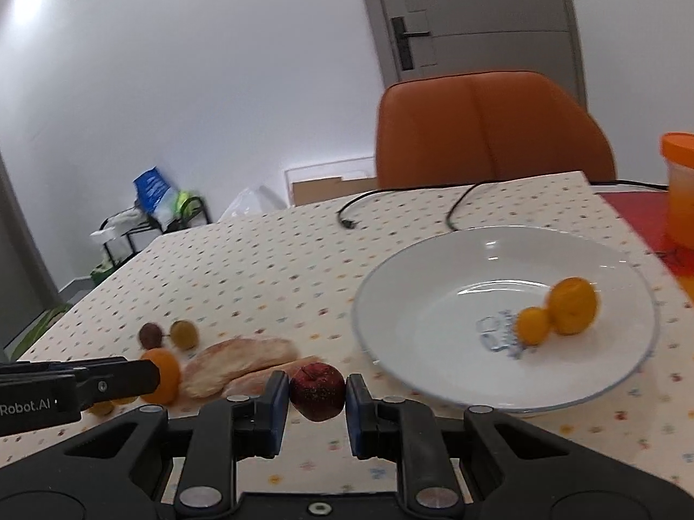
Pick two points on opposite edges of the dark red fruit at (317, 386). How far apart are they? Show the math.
Physical size: about 2.0 cm
Opposite edges: (317, 362), (317, 421)
Size in pixels = 421 - 362 = 59 px
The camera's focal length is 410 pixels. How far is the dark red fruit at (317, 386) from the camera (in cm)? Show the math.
Distance = focal length * physical size / size in pixels = 410 * 2.0 / 59 = 13.9 cm
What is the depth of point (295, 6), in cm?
143.8
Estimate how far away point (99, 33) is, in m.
1.621
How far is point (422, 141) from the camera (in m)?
0.619
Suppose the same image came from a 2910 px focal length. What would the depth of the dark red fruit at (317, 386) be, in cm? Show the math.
Distance = focal length * physical size / size in pixels = 2910 * 2.0 / 59 = 98.6 cm
